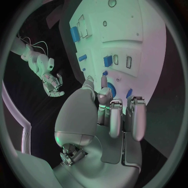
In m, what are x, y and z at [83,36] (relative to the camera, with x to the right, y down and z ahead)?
(-0.039, -0.160, 0.144)

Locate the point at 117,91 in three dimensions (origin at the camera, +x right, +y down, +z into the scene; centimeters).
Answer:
(8.7, -0.7, 19.1)

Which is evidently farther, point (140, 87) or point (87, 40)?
point (87, 40)

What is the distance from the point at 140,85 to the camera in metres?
0.109

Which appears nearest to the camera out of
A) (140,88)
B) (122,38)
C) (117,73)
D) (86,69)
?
(122,38)

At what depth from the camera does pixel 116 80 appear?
0.552ft

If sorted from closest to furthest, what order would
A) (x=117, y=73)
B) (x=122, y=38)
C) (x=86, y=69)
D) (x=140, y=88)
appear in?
(x=122, y=38), (x=140, y=88), (x=117, y=73), (x=86, y=69)

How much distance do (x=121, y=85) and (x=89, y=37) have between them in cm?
17.6

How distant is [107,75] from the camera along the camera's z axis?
7.45 inches

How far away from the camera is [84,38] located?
6.58 inches

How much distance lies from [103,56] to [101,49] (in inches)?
0.72

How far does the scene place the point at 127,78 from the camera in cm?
13.3

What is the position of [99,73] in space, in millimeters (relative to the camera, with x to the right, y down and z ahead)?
(20, -70, 216)

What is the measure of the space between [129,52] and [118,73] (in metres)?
0.063

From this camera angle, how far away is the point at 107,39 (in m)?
0.110

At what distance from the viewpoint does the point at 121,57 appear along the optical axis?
113mm

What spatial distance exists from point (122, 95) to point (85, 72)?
202 millimetres

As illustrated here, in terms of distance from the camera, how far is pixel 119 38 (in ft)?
0.289

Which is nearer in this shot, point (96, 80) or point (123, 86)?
point (123, 86)

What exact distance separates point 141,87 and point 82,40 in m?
0.254

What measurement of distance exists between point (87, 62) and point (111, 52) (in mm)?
121

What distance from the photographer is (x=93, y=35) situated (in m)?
0.135

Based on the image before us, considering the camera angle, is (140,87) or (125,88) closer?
(140,87)
